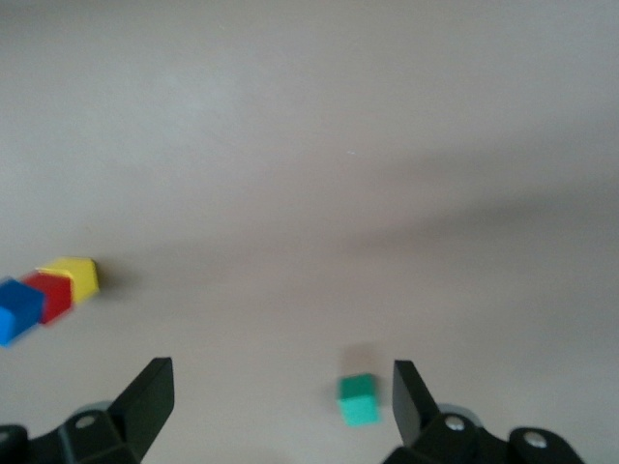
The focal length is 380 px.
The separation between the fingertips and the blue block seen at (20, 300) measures 0.422 m.
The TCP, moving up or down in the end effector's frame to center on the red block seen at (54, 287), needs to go 0.044 m down.
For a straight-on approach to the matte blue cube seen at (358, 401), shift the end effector 0.079 m to the right and 0.216 m down.
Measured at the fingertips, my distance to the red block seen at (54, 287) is 0.439 m.
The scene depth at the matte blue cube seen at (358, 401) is 0.522 m.
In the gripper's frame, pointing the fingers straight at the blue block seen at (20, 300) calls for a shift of 0.324 m to the left and 0.048 m down.
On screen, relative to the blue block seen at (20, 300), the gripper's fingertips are lower.
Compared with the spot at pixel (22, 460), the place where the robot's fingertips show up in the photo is higher.
